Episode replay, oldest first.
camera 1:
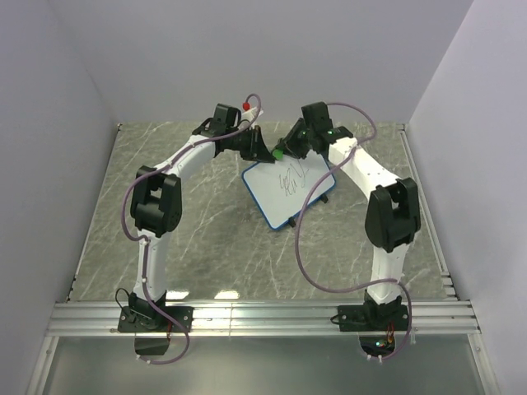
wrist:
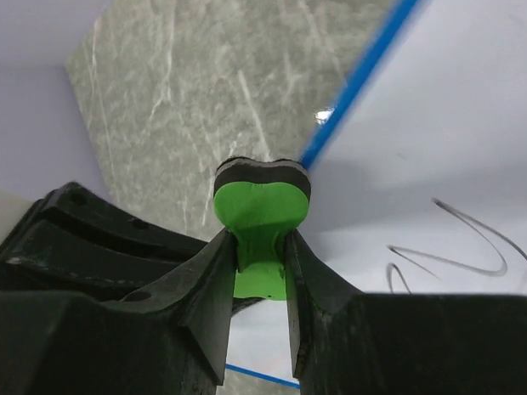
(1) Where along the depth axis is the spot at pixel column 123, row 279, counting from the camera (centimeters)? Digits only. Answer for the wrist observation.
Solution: 15.6
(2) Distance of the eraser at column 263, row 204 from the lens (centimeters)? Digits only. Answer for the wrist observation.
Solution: 11.9
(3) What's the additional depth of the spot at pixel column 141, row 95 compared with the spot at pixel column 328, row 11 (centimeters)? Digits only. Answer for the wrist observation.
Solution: 22.9
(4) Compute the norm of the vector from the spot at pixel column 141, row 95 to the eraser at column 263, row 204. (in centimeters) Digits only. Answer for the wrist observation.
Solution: 43.7
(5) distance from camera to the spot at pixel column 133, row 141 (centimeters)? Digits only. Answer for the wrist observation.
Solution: 55.2
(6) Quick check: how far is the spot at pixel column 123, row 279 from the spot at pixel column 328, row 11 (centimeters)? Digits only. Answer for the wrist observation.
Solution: 24.2
